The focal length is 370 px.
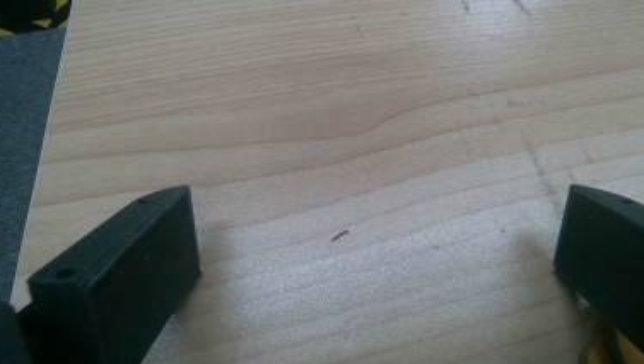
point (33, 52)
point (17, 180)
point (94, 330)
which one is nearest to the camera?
point (94, 330)

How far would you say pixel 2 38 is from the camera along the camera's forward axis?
3.518ft

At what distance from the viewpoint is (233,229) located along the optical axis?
0.341 ft

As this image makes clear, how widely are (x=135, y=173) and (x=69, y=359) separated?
0.065m

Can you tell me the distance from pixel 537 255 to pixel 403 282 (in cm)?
3.7

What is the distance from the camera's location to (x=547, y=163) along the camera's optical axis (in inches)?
4.23

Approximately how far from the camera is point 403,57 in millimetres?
128

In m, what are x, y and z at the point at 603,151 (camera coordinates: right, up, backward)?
(0.086, 0.009, -0.108)

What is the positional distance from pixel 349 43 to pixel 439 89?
37 mm

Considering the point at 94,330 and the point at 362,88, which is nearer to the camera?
the point at 94,330

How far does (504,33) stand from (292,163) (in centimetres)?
9.1

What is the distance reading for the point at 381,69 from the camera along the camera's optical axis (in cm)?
12.6

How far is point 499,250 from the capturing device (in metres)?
0.097

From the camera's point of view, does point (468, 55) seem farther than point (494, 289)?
Yes

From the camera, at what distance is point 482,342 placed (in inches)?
3.46

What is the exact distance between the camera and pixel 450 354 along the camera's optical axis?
0.286ft

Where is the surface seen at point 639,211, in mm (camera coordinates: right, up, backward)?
(61, -6, -68)

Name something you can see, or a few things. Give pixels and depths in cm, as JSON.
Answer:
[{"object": "table", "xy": [316, 101], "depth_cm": 12.1}]
